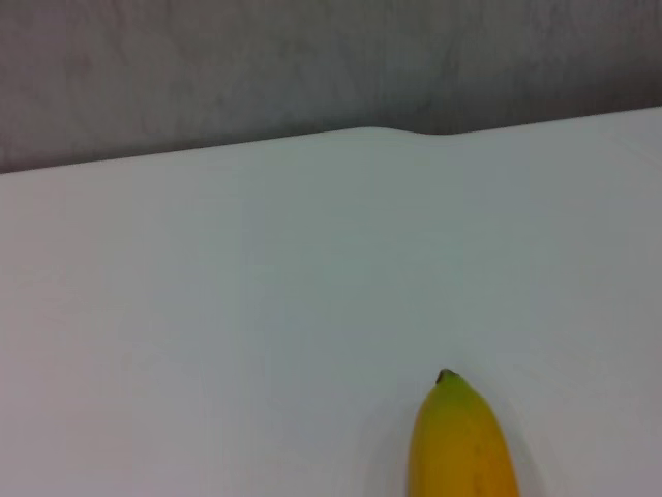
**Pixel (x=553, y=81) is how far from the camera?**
450 millimetres.

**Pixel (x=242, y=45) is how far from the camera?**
407 millimetres.

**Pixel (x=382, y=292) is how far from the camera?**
320 millimetres.

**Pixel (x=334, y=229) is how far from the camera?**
355 millimetres.

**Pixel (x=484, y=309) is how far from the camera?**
307 millimetres.

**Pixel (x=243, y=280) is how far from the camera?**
334 millimetres.

